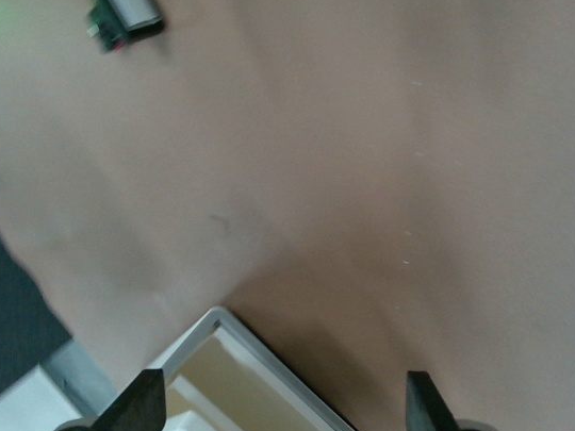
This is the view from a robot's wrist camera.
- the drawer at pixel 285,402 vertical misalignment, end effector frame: down: 5.6 inches
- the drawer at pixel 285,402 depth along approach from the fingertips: 10.7 inches
